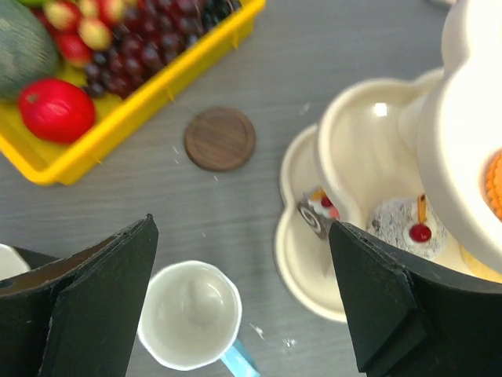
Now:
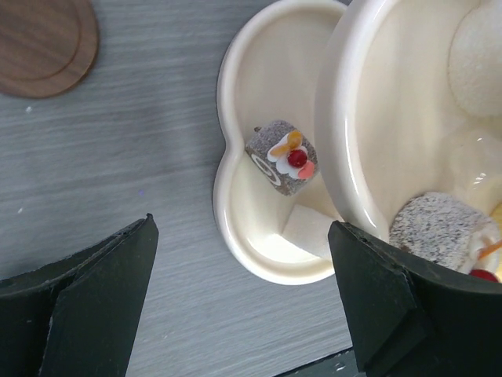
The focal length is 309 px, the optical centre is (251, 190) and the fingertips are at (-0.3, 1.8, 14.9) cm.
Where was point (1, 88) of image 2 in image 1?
[209, 165]
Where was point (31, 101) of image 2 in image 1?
[218, 173]
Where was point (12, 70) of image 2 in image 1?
[214, 157]
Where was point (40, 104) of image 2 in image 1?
[222, 175]
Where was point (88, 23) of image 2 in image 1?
[250, 133]
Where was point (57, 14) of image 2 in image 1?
[237, 131]
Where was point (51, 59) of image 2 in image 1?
[233, 151]
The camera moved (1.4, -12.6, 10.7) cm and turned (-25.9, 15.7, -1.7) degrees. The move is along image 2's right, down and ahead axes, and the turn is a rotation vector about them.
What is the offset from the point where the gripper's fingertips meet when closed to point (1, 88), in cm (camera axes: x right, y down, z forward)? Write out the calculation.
In image 1: (209, 165)
Lens distortion: small
With the camera's turn undone = (209, 165) rotated by (25.9, -15.7, 1.7) degrees = (103, -6)
Disparity in x = 103 - 1 = 102 px
Pixels from centre = 103 - 251 = -148 px
Depth = (focal length * move right - pixels from centre * move ahead) / disparity = (309 * 1.4 - (-148) * 10.7) / 102 = (432.6 - (-1583.6)) / 102 = 2016.2 / 102 = 19.8 cm
Right of the camera ≈ -16.3 cm
Down from the camera ≈ -6.6 cm
From the fingertips = (right, down, depth) - fingertips = (-16.3, -6.6, 19.8) - (-0.3, 1.8, 14.9) = (-16.0, -8.4, 4.9) cm
Would the fingertips close on that exact spot? no
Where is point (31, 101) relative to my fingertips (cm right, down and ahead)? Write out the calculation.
In image 1: (218, 173)
Lens distortion: small
With the camera's turn undone = (218, 173) rotated by (25.9, -15.7, 1.7) degrees = (117, 7)
Disparity in y = 7 - 101 = -94 px
Pixels from centre = 7 - 190 = -183 px
Depth = (focal length * move down - pixels from centre * move ahead) / disparity = (309 * (-12.6) - (-183) * 10.7) / (-94) = (-3893.4 - (-1958.1)) / (-94) = -1935.3 / (-94) = 20.6 cm
Right of the camera ≈ -14.9 cm
Down from the camera ≈ -6.0 cm
From the fingertips = (right, down, depth) - fingertips = (-14.9, -6.0, 20.6) - (-0.3, 1.8, 14.9) = (-14.6, -7.8, 5.7) cm
Would the fingertips close on that exact spot? no
